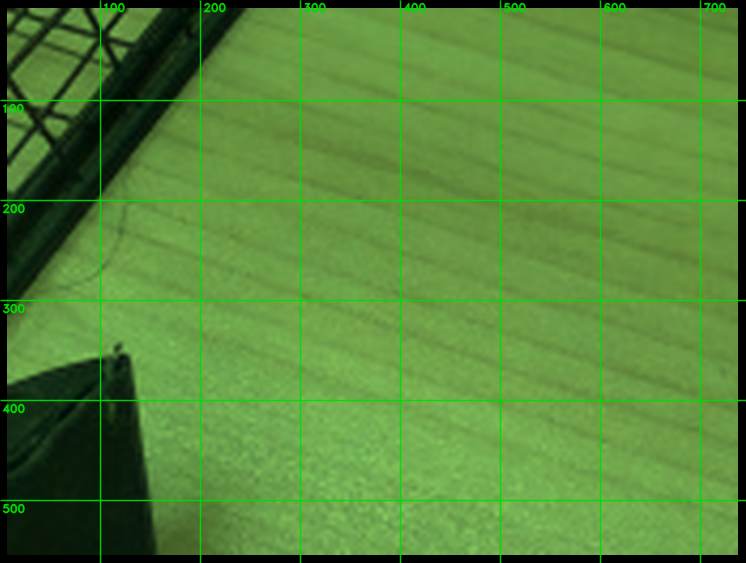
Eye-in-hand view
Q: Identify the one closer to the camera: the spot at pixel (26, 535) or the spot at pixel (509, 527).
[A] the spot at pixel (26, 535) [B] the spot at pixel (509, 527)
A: [A] the spot at pixel (26, 535)
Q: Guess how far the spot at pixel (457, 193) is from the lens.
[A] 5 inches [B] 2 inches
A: [A] 5 inches
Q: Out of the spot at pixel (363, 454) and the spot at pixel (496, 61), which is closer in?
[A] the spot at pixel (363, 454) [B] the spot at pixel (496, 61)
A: [A] the spot at pixel (363, 454)
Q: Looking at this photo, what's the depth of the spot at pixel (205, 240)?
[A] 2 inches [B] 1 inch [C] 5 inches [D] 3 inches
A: [C] 5 inches
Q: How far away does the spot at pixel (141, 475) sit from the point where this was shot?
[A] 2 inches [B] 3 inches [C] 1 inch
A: [B] 3 inches
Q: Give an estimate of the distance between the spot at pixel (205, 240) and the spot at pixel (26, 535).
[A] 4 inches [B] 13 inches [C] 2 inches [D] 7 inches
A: [C] 2 inches
